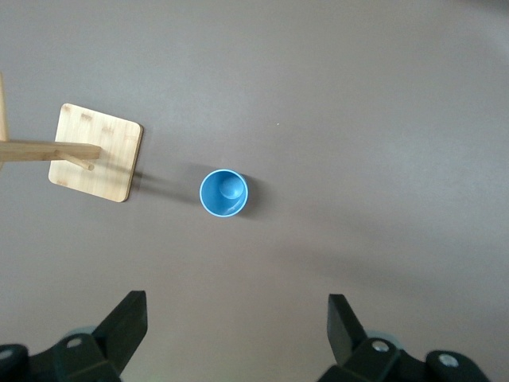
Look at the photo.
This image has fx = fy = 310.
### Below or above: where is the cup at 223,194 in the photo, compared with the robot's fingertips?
In the photo, the cup at 223,194 is above the robot's fingertips.

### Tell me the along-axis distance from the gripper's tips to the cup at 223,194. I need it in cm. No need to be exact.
44 cm or so.

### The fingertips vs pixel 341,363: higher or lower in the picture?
In the picture, the fingertips appear higher than pixel 341,363.

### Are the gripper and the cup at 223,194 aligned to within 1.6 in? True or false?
false

